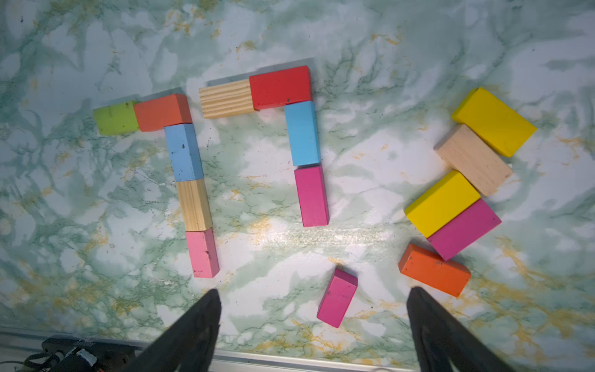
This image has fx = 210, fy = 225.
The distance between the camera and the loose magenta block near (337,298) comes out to 24 cm.
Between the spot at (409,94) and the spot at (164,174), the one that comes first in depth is the spot at (409,94).
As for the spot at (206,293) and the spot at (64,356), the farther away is the spot at (64,356).
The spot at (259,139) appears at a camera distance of 23 cm.
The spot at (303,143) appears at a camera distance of 21 cm.
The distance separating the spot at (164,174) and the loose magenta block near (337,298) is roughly 26 cm.
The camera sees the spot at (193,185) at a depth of 25 cm.
